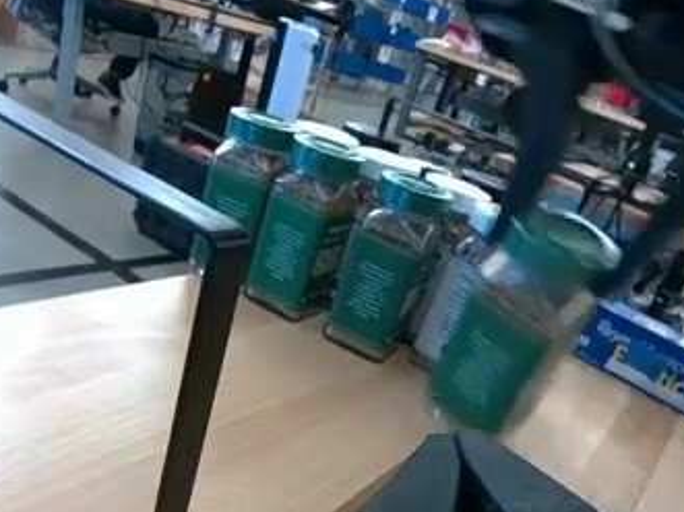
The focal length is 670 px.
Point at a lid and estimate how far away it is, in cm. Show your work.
Position in the image: (325, 160)
Edge pixels: (294, 149), (359, 171)
Size in pixels = √((359 − 294)² + (171 − 149)²) = 69 px
Physical size ≈ 3.9 cm
Distance from the camera = focal length × physical size / size in pixels = 670 × 3.9 / 69 = 37.9 cm
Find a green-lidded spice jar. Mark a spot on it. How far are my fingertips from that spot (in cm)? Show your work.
Where the fingertips would meet: at (449, 461), depth ≈ 11.0 cm
Green-lidded spice jar: at (311, 201), depth ≈ 38.8 cm
Ahead = object depth − fingertip depth = 38.8 − 11.0 = 27.8 cm
Right of the fingertips ≈ -5.4 cm
Down from the fingertips ≈ -10.2 cm
Total distance = √(ahead² + right² + down²) = √(27.8² + (-5.4)² + (-10.2)²) = 30.1 cm
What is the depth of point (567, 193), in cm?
215.4
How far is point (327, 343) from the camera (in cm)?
41.6
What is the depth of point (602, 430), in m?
0.544
